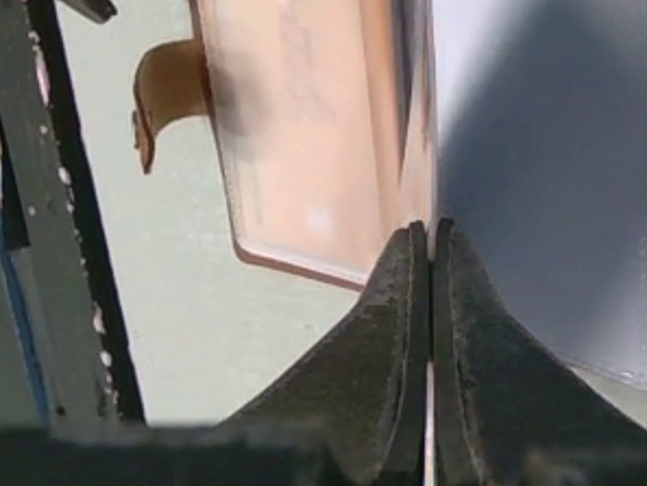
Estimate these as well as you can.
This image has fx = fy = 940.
In this photo, of point (251,208) and point (33,297), the one closer to the camera is point (251,208).
In this photo, of point (92,327) and point (467,426), the one closer to the camera is point (467,426).
In this photo, of point (380,399) and point (46,338), the one closer to the camera is point (380,399).
